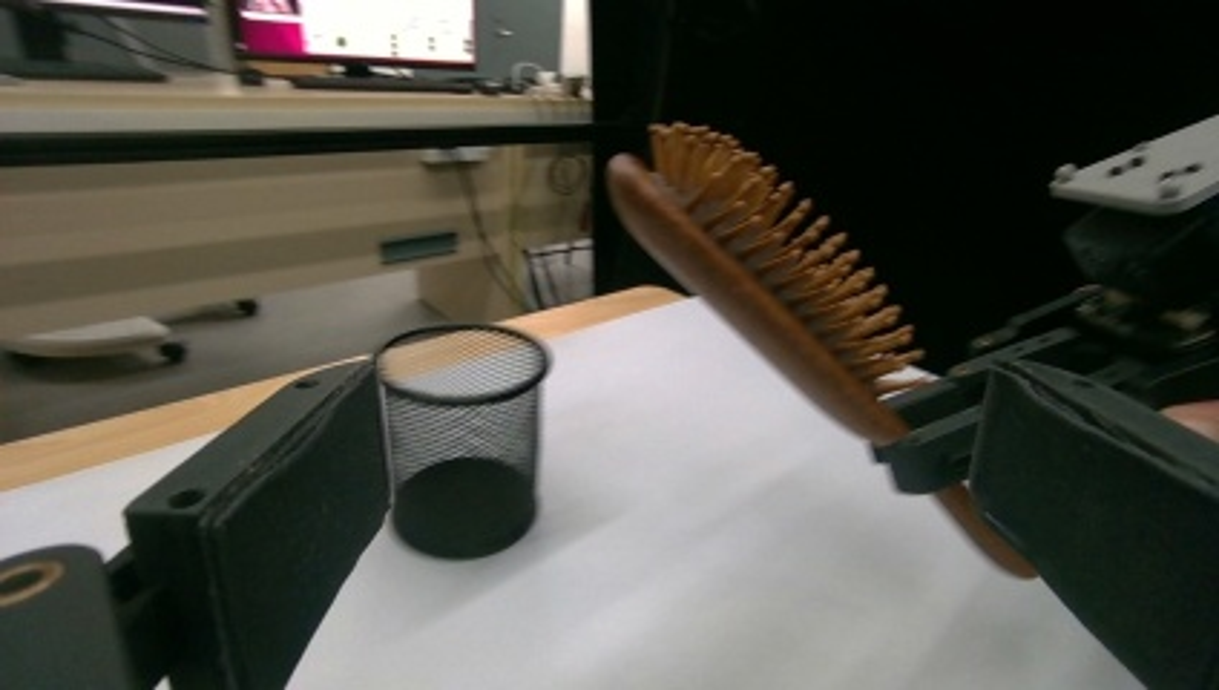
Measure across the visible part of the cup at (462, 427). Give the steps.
True span ≈ 12.3 cm
Endpoints: (462, 326), (462, 556)
Span in pixels = 556 - 326 = 230 px
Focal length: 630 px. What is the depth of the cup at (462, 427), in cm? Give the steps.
Depth = focal length * true span / span in pixels = 630 * 12.3 / 230 = 33.7 cm
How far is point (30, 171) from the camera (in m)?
1.060
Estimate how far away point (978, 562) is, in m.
0.346
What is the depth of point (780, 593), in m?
0.316
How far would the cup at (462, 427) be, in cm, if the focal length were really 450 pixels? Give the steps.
Depth = focal length * true span / span in pixels = 450 * 12.3 / 230 = 24.1 cm
